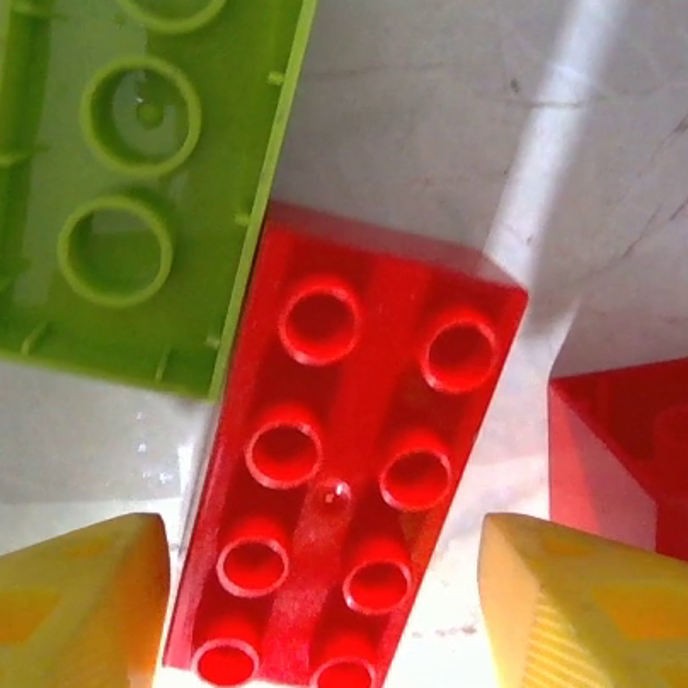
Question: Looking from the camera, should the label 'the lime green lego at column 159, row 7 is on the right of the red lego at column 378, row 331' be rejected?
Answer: yes

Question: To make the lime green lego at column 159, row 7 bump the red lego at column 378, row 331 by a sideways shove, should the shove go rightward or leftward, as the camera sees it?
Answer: rightward

